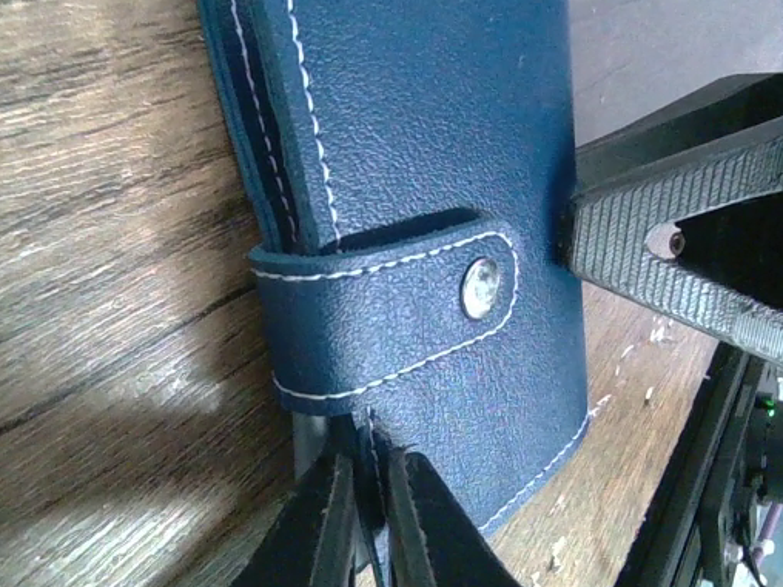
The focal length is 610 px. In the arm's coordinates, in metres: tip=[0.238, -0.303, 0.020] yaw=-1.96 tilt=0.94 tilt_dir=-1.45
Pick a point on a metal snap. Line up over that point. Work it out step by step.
Metal snap: at (481, 279)
Going straight down, the gripper lands at: (370, 490)
Gap right in the picture: about 0.015 m
Gap up in the picture: about 0.033 m
Picture right, in the arm's axes = (cos(yaw), sin(yaw)) = (cos(-1.96), sin(-1.96)) = (-0.379, -0.925)
Picture up, in the arm's axes = (-sin(yaw), cos(yaw)) = (0.925, -0.379)
Move = gap right * picture right + gap up * picture up = 0.015 * (-0.379, -0.925) + 0.033 * (0.925, -0.379) = (0.025, -0.026) m
Goal = tip + move = (0.238, -0.303) + (0.025, -0.026) = (0.263, -0.329) m
Length of the move = sqrt(0.025^2 + (-0.026)^2) = 0.036 m
Lined up before the move (within 0.02 m)? 0.036 >= 0.02, so no
